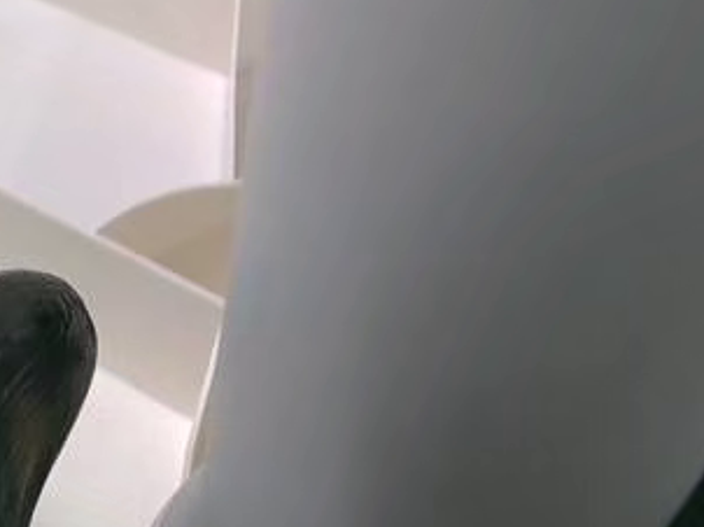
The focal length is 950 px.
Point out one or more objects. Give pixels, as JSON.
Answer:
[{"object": "leg", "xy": [565, 124]}]

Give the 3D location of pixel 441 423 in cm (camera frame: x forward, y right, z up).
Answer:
(5.9, 0.5, -1.0)

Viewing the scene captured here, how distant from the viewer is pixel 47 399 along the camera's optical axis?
0.078 metres

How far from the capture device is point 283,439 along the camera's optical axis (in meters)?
0.067

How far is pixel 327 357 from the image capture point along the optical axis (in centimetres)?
6.1

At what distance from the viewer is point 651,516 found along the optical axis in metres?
0.066

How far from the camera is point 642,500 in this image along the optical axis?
0.209ft

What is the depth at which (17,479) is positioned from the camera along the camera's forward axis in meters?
0.070

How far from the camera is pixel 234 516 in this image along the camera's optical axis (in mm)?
76

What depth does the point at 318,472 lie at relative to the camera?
0.215 feet
